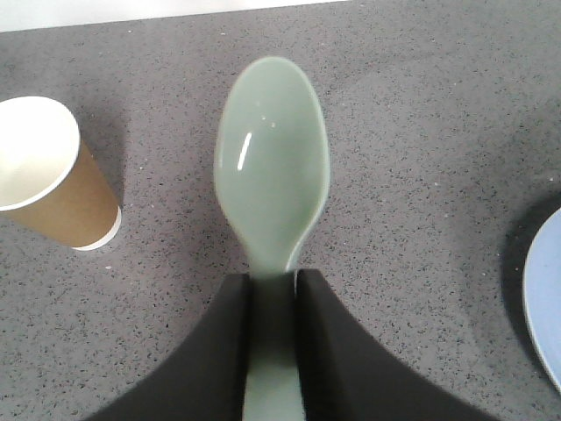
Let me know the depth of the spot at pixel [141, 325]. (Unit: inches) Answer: 14.4 inches
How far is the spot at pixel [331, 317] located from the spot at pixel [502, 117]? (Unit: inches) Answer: 17.3 inches
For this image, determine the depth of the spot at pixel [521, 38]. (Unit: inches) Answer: 19.8 inches
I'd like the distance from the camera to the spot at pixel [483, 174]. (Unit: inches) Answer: 16.6 inches
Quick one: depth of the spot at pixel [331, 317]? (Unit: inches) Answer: 3.6 inches
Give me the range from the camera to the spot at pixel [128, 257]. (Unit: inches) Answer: 15.5 inches
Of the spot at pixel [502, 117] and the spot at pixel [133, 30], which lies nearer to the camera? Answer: The spot at pixel [502, 117]
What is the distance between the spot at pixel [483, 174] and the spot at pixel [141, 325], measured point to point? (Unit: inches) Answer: 13.5 inches
